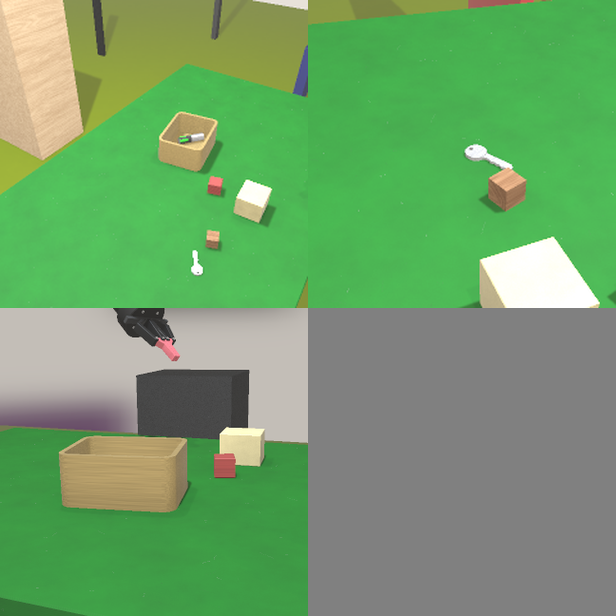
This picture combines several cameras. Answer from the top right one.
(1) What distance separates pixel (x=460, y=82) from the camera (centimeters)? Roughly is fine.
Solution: I'd say 59 cm.
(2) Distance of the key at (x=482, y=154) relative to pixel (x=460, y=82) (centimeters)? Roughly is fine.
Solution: Close to 14 cm.
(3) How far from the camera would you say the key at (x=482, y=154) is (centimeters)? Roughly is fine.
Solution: 48 cm or so.
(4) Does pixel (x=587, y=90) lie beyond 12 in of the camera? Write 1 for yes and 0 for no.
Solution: 1
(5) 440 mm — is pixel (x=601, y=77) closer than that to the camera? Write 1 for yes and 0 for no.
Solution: 0
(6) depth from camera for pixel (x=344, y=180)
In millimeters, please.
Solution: 459 mm or so.
